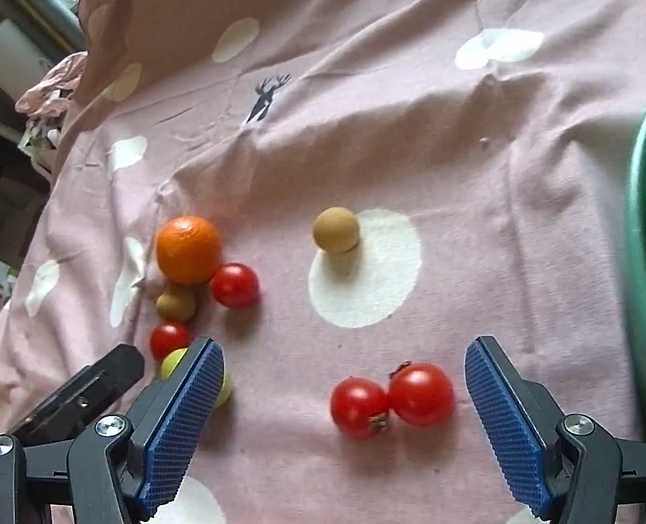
From the lens, point (x=520, y=421) is about 3.0 inches away.
The distance from the camera to point (x=530, y=66) comes out to 8.4 inches.
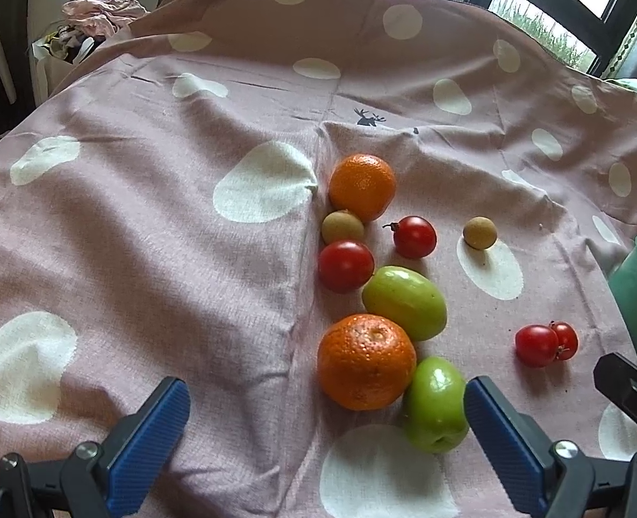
From the lens, point (x=548, y=154) is about 16.8 inches away.
The distance from the camera to point (x=123, y=150) comes out to 8.4 inches.
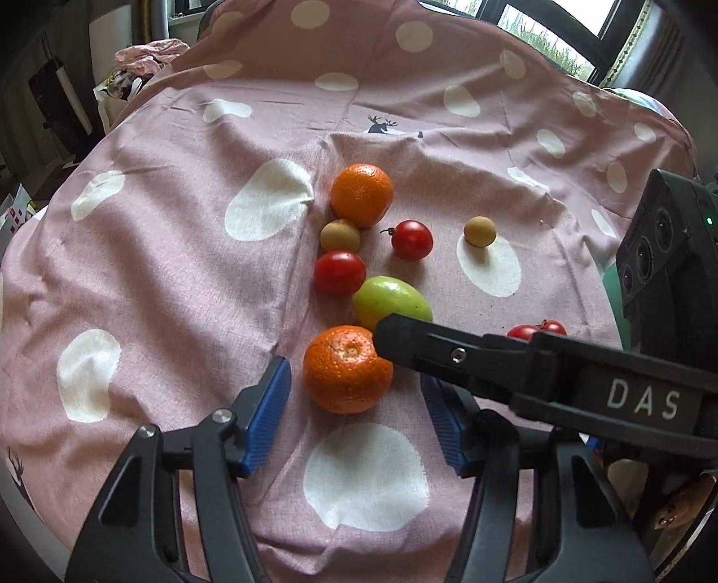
From the lens, point (x=430, y=150) is about 8.9 inches away.
The distance from the camera to point (x=165, y=138) comes out to 8.2 inches.
